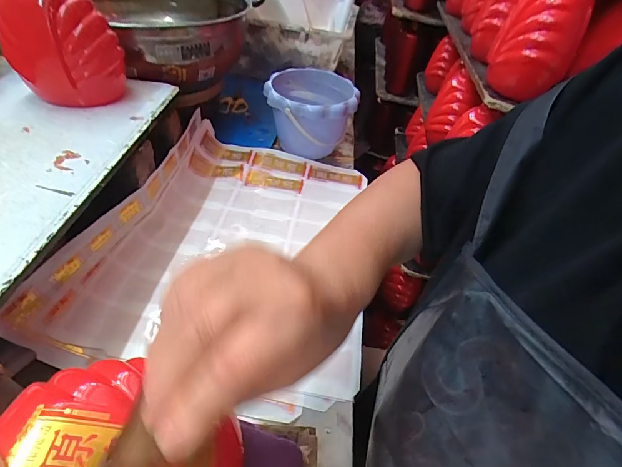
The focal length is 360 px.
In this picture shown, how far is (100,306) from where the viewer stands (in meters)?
0.390

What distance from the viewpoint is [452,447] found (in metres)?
0.203

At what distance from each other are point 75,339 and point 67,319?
0.022 metres

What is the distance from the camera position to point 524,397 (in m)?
0.183

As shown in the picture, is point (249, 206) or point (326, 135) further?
point (326, 135)

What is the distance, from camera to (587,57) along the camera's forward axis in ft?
1.402

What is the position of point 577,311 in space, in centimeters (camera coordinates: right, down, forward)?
(13.6, 4.0, 18.1)

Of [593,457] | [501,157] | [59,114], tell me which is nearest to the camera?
[593,457]

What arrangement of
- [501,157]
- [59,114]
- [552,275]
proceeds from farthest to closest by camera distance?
[59,114] > [501,157] > [552,275]

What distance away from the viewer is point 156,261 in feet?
1.479

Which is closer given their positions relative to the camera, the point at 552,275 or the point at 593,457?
the point at 593,457

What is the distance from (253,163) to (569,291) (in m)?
0.517

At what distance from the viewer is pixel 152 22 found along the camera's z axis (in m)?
0.685

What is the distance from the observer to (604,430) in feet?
0.495

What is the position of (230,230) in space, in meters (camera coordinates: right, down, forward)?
(-0.116, -0.005, 0.511)

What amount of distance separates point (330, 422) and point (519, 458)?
19.9 cm

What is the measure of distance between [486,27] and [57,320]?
67.0cm

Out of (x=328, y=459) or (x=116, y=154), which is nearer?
(x=328, y=459)

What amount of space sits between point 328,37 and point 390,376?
85.3 centimetres

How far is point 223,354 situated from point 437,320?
150 mm

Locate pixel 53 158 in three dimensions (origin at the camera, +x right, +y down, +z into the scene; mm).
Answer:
(-265, -77, 366)

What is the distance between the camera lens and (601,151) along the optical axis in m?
0.199

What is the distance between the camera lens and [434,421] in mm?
217
